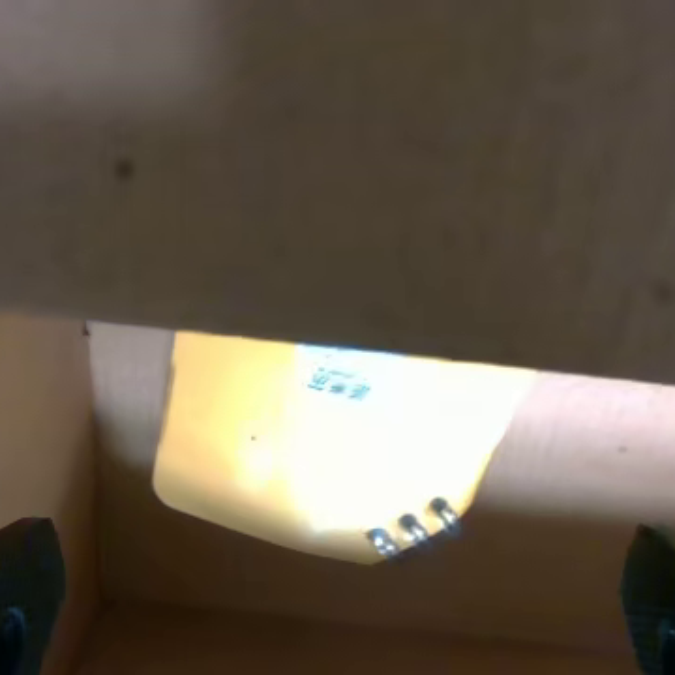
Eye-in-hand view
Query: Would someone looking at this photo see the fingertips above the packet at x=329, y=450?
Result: no
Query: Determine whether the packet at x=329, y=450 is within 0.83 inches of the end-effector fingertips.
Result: no
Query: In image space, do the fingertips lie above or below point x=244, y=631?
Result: above
